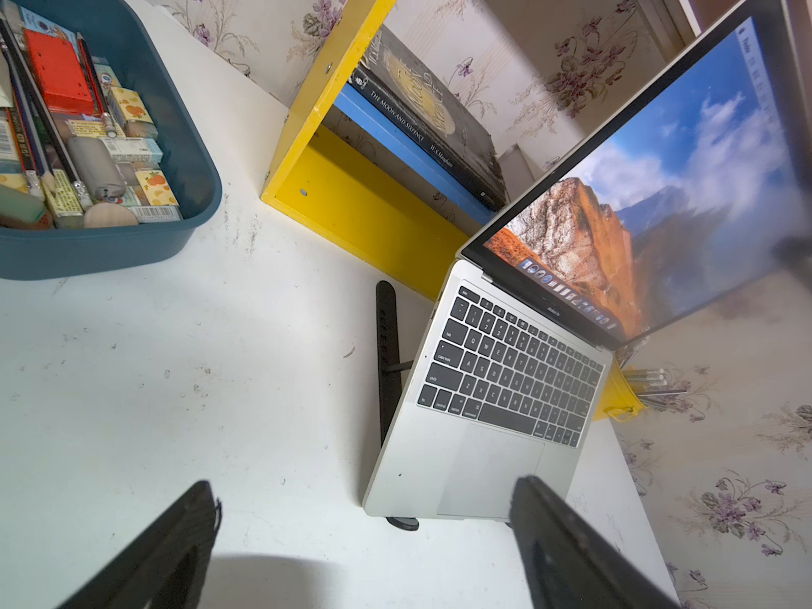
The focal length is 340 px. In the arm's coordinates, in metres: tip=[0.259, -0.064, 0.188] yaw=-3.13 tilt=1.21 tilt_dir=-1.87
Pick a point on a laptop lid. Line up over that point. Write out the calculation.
Laptop lid: at (654, 223)
Where the gripper would land: (183, 534)
Gap right in the picture ≈ 0.222 m
Gap up in the picture ≈ 0.185 m
Picture right, in the arm's axes = (cos(yaw), sin(yaw)) = (cos(-3.13), sin(-3.13)) = (-1.000, -0.012)
Picture up, in the arm's axes = (-sin(yaw), cos(yaw)) = (0.012, -1.000)
Move = gap right · picture right + gap up · picture up = 0.222 · (-1.000, -0.012) + 0.185 · (0.012, -1.000) = (-0.220, -0.188) m
Target = tip + move = (0.259, -0.064) + (-0.220, -0.188) = (0.039, -0.252) m
Length of the move = √((-0.220)² + (-0.188)²) = 0.289 m
Lined up before moving (within 0.02 m)? 0.289 ≥ 0.02, so no
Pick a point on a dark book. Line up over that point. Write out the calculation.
Dark book: at (393, 79)
Where the gripper would land: (183, 534)
Gap right in the picture ≈ 0.049 m
Gap up in the picture ≈ 0.347 m
Picture right, in the arm's axes = (cos(yaw), sin(yaw)) = (cos(-3.13), sin(-3.13)) = (-1.000, -0.012)
Picture up, in the arm's axes = (-sin(yaw), cos(yaw)) = (0.012, -1.000)
Move = gap right · picture right + gap up · picture up = 0.049 · (-1.000, -0.012) + 0.347 · (0.012, -1.000) = (-0.045, -0.348) m
Target = tip + move = (0.259, -0.064) + (-0.045, -0.348) = (0.214, -0.412) m
Length of the move = √((-0.045)² + (-0.348)²) = 0.351 m
Lined up before moving (within 0.02 m)? 0.351 ≥ 0.02, so no
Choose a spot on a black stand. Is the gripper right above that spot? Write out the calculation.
Black stand: at (386, 320)
Where the gripper would land: (183, 534)
Gap right in the picture ≈ 0.168 m
Gap up in the picture ≈ 0.208 m
Picture right, in the arm's axes = (cos(yaw), sin(yaw)) = (cos(-3.13), sin(-3.13)) = (-1.000, -0.012)
Picture up, in the arm's axes = (-sin(yaw), cos(yaw)) = (0.012, -1.000)
Move = gap right · picture right + gap up · picture up = 0.168 · (-1.000, -0.012) + 0.208 · (0.012, -1.000) = (-0.166, -0.210) m
Target = tip + move = (0.259, -0.064) + (-0.166, -0.210) = (0.093, -0.274) m
Length of the move = √((-0.166)² + (-0.210)²) = 0.268 m
Lined up (within 0.02 m)? 0.268 ≥ 0.02, so no
